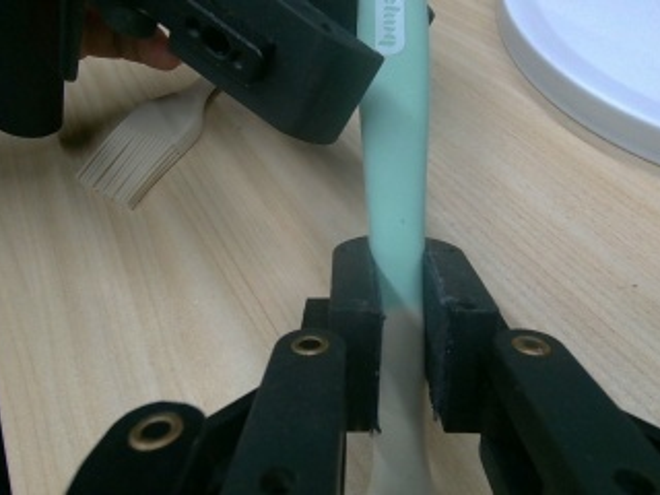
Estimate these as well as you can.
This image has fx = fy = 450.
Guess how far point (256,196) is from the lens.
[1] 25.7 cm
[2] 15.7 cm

2

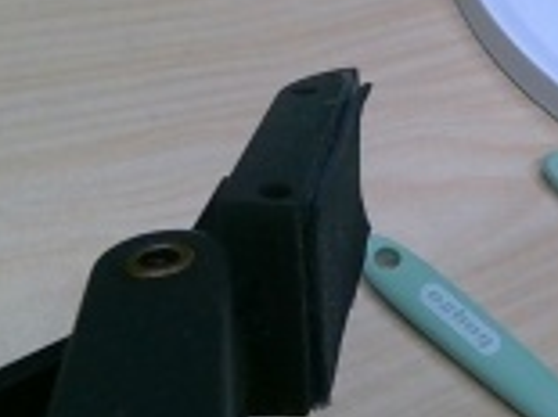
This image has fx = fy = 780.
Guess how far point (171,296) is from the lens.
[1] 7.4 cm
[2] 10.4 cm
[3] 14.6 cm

1

